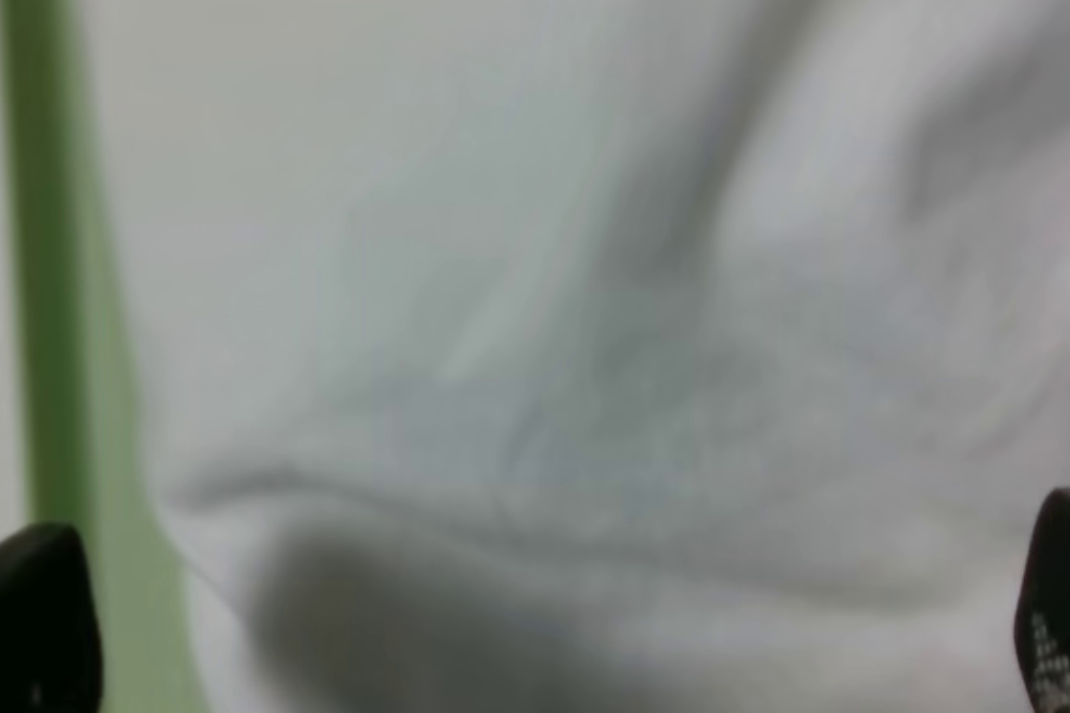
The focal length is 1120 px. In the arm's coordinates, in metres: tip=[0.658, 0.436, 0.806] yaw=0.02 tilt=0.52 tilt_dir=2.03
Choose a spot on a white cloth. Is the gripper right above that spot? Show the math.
White cloth: at (608, 247)
Spot straight below the gripper: (625, 524)
Gap right in the picture ≈ -0.001 m
Gap up in the picture ≈ 0.045 m
Picture right, in the arm's axes = (cos(yaw), sin(yaw)) = (cos(0.02), sin(0.02)) = (1.000, 0.020)
Picture up, in the arm's axes = (-sin(yaw), cos(yaw)) = (-0.020, 1.000)
Move = gap right * picture right + gap up * picture up = -0.001 * (1.000, 0.020) + 0.045 * (-0.020, 1.000) = (-0.002, 0.045) m
Target = tip + move = (0.658, 0.436) + (-0.002, 0.045) = (0.656, 0.481) m
Distance to move = sqrt((-0.002)^2 + 0.045^2) = 0.045 m
Lined up (within 0.02 m)? 0.045 >= 0.02, so no
